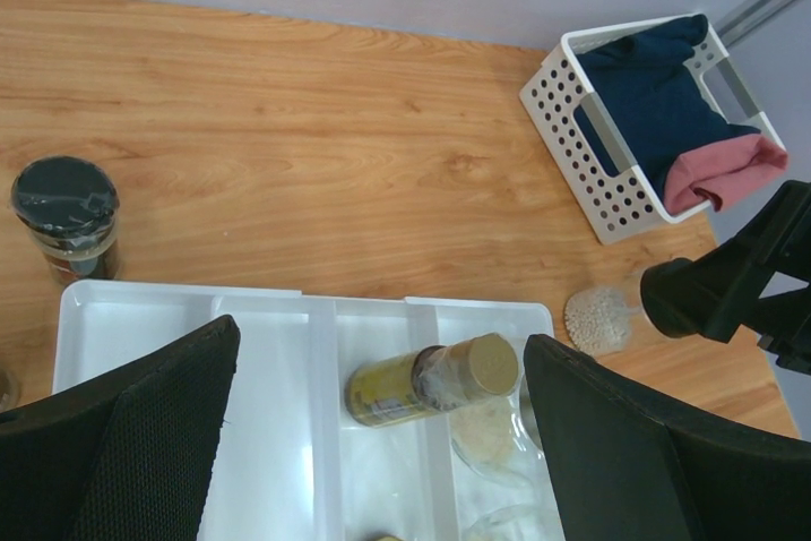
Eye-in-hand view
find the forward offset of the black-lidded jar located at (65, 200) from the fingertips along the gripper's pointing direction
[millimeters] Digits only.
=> 81
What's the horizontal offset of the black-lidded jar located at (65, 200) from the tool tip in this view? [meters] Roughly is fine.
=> left by 0.14
